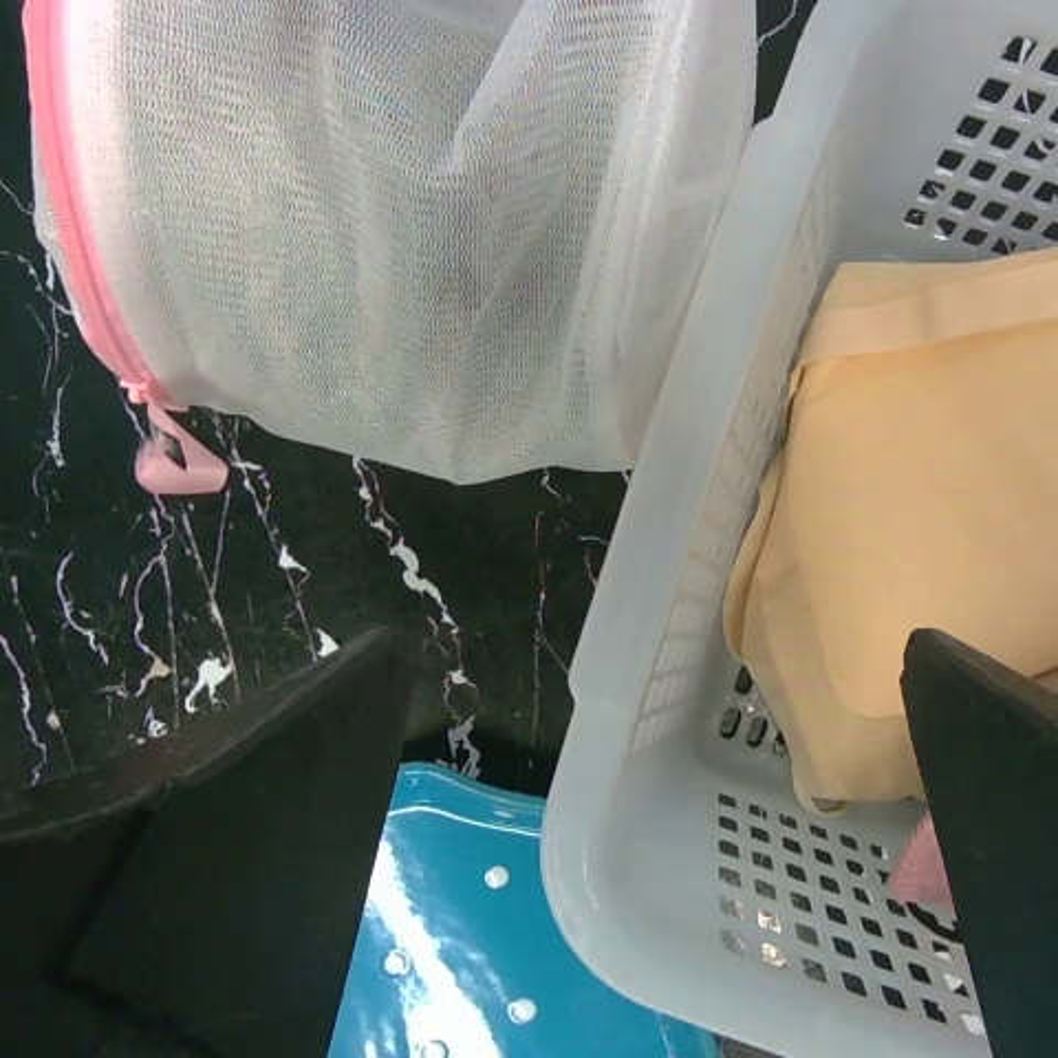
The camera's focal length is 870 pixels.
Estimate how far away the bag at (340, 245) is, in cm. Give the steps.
True size ~ 14.3 cm
Opposite edges: (45, 245), (706, 245)
Size in the image = 706 - 45 = 661 px
Depth = focal length * true size / size in the image = 870 * 14.3 / 661 = 18.8 cm
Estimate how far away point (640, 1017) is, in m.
0.28
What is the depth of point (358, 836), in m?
0.12
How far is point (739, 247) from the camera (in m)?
0.20
